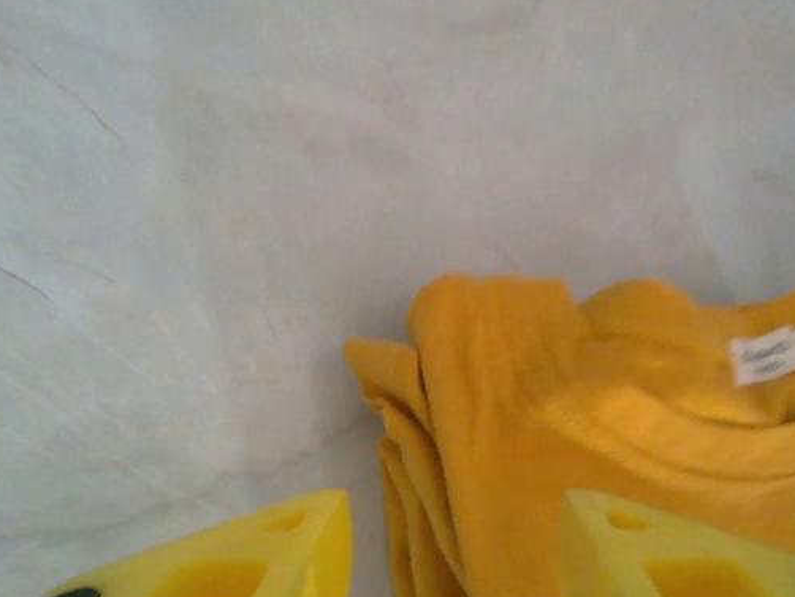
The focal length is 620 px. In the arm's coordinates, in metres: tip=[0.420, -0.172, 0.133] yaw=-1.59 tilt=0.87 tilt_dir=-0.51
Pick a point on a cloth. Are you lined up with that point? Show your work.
Cloth: at (524, 395)
Where the gripper would land, going straight down: (267, 496)
Offset right in the picture ≈ 0.057 m
Offset up in the picture ≈ 0.028 m
Picture right, in the arm's axes = (cos(yaw), sin(yaw)) = (cos(-1.59), sin(-1.59)) = (-0.019, -1.000)
Picture up, in the arm's axes = (-sin(yaw), cos(yaw)) = (1.000, -0.019)
Move = offset right × picture right + offset up × picture up = 0.057 × (-0.019, -1.000) + 0.028 × (1.000, -0.019) = (0.027, -0.058) m
New position = tip + move = (0.420, -0.172) + (0.027, -0.058) = (0.447, -0.230) m
Length of the move = √(0.027² + (-0.058)²) = 0.064 m
Lined up (within 0.02 m)? 0.064 ≥ 0.02, so no
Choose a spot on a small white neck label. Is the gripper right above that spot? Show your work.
Small white neck label: at (781, 352)
Where the gripper would land, going straight down: (267, 496)
Offset right in the picture ≈ 0.172 m
Offset up in the picture ≈ 0.048 m
Picture right, in the arm's axes = (cos(yaw), sin(yaw)) = (cos(-1.59), sin(-1.59)) = (-0.019, -1.000)
Picture up, in the arm's axes = (-sin(yaw), cos(yaw)) = (1.000, -0.019)
Move = offset right × picture right + offset up × picture up = 0.172 × (-0.019, -1.000) + 0.048 × (1.000, -0.019) = (0.045, -0.173) m
New position = tip + move = (0.420, -0.172) + (0.045, -0.173) = (0.465, -0.345) m
Length of the move = √(0.045² + (-0.173)²) = 0.179 m
Lined up (within 0.02 m)? 0.179 ≥ 0.02, so no
